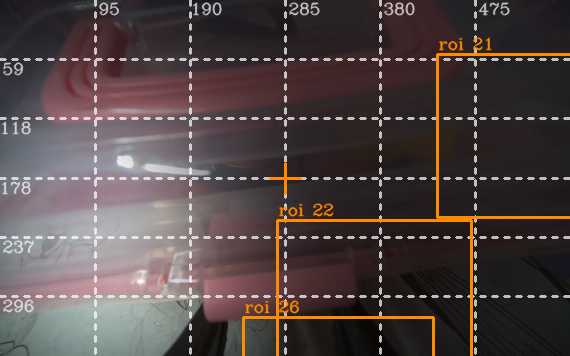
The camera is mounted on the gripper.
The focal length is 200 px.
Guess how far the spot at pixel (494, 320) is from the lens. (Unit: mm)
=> 122
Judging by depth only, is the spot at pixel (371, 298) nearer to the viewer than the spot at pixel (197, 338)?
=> No.
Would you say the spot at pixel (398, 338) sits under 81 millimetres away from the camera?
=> No.
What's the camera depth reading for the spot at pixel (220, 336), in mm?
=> 86
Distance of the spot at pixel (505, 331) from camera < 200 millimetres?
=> Yes.
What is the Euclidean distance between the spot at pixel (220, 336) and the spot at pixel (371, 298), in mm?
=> 97
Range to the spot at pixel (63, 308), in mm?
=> 134
